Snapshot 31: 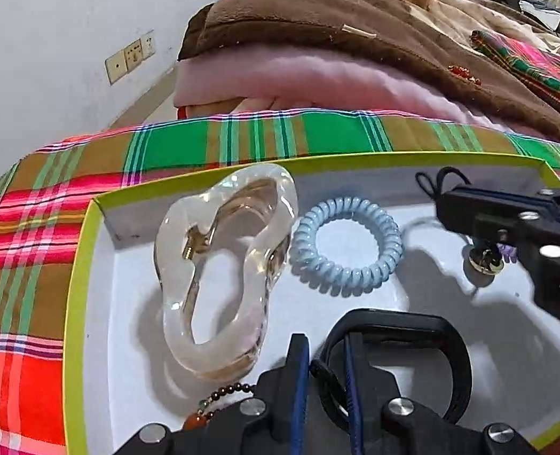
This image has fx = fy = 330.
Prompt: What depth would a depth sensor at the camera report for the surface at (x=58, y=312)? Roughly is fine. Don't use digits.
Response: fourteen centimetres

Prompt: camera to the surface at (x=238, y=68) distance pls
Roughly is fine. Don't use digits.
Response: thirty-five centimetres

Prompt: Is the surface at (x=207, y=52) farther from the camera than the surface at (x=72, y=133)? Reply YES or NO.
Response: NO

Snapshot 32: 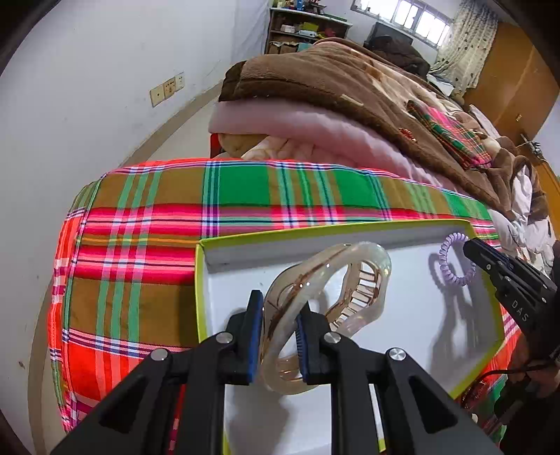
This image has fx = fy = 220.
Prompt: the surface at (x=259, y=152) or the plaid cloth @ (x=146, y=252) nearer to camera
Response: the plaid cloth @ (x=146, y=252)

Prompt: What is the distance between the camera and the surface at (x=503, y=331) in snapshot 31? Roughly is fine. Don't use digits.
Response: thirteen centimetres

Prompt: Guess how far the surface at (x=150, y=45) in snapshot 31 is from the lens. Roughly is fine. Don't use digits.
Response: ninety-nine centimetres

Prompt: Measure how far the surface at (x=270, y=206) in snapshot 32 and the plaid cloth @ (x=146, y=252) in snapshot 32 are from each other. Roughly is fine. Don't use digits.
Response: ten centimetres

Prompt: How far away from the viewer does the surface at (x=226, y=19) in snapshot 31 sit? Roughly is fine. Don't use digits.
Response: thirty-four centimetres

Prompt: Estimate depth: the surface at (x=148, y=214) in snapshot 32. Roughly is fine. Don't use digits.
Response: fifteen centimetres

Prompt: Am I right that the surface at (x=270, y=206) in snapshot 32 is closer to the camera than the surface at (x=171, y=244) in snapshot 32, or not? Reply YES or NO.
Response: NO

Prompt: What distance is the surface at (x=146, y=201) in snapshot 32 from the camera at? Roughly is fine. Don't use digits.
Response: sixteen centimetres

